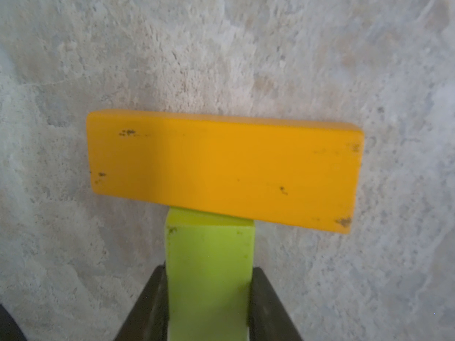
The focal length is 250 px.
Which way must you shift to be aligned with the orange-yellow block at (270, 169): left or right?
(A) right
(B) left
(A)
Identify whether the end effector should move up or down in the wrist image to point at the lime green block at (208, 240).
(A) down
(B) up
(B)
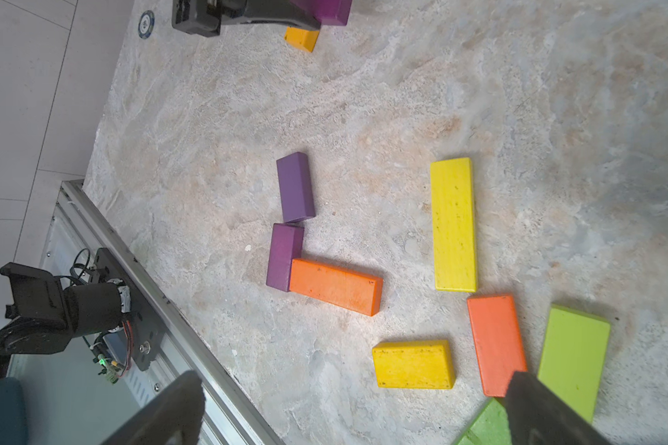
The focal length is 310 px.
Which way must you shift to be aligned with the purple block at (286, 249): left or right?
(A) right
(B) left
(B)
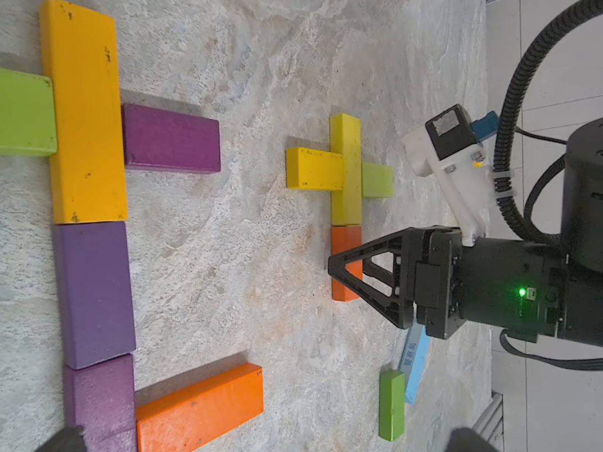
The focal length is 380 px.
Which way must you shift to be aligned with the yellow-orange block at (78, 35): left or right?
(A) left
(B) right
(A)
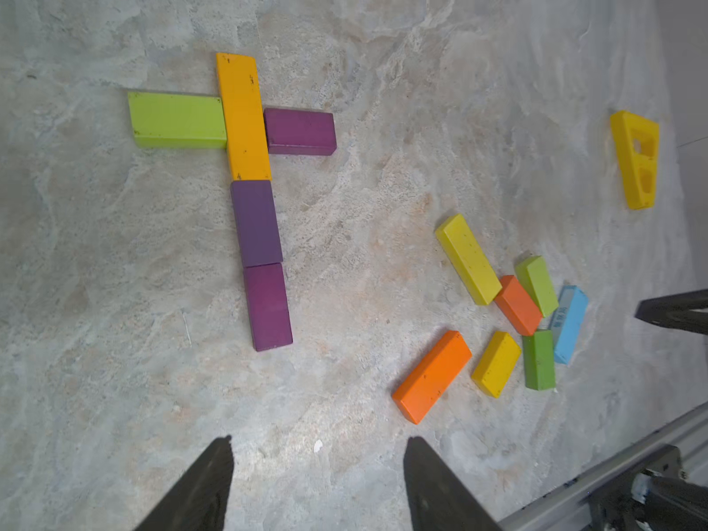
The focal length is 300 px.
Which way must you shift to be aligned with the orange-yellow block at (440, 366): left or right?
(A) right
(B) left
(A)
